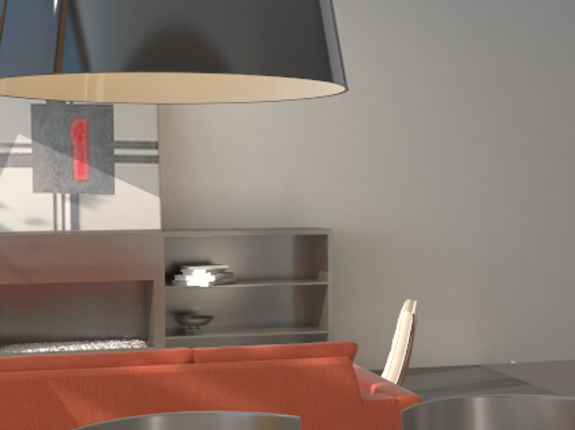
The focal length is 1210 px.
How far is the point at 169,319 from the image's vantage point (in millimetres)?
9236

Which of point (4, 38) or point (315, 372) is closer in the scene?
point (4, 38)

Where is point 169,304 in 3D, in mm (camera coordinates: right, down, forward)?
(-887, 673, 9230)

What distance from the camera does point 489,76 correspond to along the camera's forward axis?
32.6 ft

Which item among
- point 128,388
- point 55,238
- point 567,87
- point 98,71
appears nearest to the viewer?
point 98,71

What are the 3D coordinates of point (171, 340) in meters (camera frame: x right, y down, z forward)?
(-0.88, 0.95, 9.24)

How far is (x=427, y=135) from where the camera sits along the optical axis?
9.82 meters

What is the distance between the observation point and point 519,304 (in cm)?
1002

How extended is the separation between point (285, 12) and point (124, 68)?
0.24m

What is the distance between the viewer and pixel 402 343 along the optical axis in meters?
6.15

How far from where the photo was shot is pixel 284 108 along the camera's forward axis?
9.56 meters

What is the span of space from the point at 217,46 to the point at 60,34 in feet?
0.68

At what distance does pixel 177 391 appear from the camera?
4529 millimetres

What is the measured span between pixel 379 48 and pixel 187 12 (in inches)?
324

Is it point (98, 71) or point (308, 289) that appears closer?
point (98, 71)

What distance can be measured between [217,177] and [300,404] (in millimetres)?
4945

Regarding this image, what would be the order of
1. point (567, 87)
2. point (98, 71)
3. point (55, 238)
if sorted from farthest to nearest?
point (567, 87)
point (55, 238)
point (98, 71)

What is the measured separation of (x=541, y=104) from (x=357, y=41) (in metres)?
1.68

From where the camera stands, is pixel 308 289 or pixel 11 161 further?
pixel 308 289

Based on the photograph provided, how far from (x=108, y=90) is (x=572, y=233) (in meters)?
8.47

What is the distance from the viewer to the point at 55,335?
8543mm

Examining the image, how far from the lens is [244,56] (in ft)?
5.30

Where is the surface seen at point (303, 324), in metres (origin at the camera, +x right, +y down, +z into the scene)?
(0.12, 0.85, 9.41)
